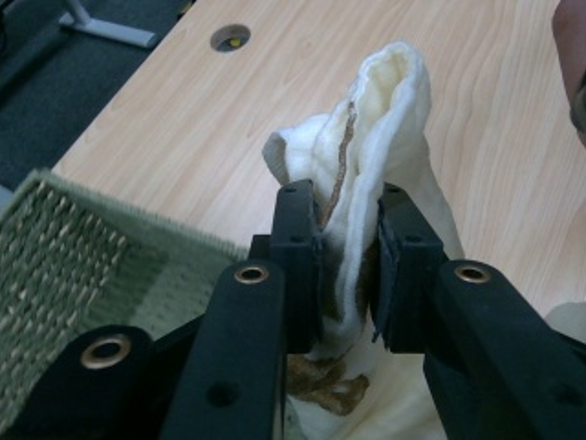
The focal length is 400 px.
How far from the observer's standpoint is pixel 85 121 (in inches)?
56.03

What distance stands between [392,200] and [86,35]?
1952mm

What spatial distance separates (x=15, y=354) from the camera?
11.50 inches

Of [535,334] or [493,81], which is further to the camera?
[493,81]

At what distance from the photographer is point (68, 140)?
139.4cm

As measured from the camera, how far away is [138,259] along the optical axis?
349 mm

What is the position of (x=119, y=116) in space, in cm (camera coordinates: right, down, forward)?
(-19.0, -11.4, 44.4)

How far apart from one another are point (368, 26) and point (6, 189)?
1.38m

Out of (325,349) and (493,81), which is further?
(493,81)

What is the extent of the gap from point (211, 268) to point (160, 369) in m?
0.22

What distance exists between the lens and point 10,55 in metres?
1.70

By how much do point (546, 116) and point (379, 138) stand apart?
331 millimetres

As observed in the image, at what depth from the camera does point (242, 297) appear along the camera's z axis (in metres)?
0.07

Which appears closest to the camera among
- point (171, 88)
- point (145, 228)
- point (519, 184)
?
point (145, 228)

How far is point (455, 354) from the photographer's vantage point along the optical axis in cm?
6.6

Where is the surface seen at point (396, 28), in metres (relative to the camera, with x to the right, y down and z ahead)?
(0.114, -0.210, 0.429)

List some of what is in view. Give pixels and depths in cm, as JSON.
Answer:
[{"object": "cloth", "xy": [379, 129], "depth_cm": 9.4}]

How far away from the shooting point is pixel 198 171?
388 millimetres
